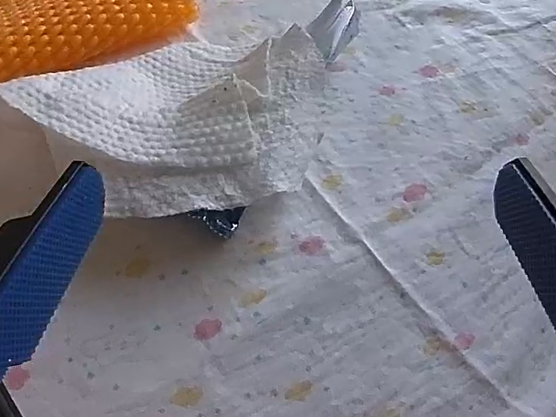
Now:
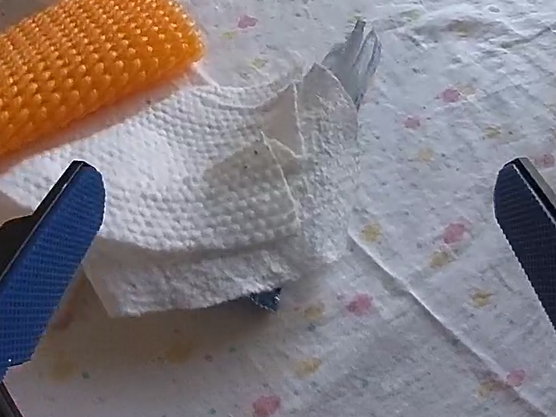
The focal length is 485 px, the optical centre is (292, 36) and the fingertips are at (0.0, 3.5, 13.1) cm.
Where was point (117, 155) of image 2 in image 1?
[104, 85]
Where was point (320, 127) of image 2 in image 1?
[288, 75]
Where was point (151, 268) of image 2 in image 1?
[117, 178]
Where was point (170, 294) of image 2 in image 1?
[130, 202]
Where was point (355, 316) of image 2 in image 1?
[306, 255]
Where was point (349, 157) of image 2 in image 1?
[314, 105]
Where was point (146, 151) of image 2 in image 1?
[132, 86]
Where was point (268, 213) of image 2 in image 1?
[228, 141]
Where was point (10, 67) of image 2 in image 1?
[24, 12]
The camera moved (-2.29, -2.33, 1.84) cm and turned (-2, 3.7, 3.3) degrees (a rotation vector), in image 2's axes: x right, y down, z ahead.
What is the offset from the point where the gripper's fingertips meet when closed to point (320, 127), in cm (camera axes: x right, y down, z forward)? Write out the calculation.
In image 1: (288, 75)
Lens distortion: small
With the camera's turn undone = (288, 75) rotated by (2, -3.7, -3.3) degrees = (258, 59)
Shift in y = 59 - 127 = -68 px
Pixels from centre = 59 - 36 = 23 px
Depth = (focal length · move down - pixels from centre · move ahead) / shift = (485 · (-2.33) - 23 · 1.84) / (-68) = (-1130.05 - 42.32) / (-68) = -1172.37 / (-68) = 17.2 cm
Right of the camera = (x - centre x) · depth / focal length = (320 - 292) · 17.2 / 485 = 1.0 cm
Down from the camera = (y - centre y) · depth / focal length = (127 - 36) · 17.2 / 485 = 3.2 cm
Offset = (right, down, depth) - fingertips = (1.0, 3.2, 17.2) - (0.0, 3.5, 13.1) = (1.0, -0.3, 4.1) cm
Between the fingers? no
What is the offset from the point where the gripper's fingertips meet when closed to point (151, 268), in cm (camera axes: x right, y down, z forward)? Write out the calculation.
In image 1: (117, 178)
Lens distortion: too large to triangulate
Estimated depth ≈ 12.6 cm
Right of the camera ≈ -4.1 cm
Down from the camera ≈ 6.8 cm
Offset = (right, down, depth) - fingertips = (-4.1, 6.8, 12.6) - (0.0, 3.5, 13.1) = (-4.1, 3.3, -0.5) cm
Between the fingers? no
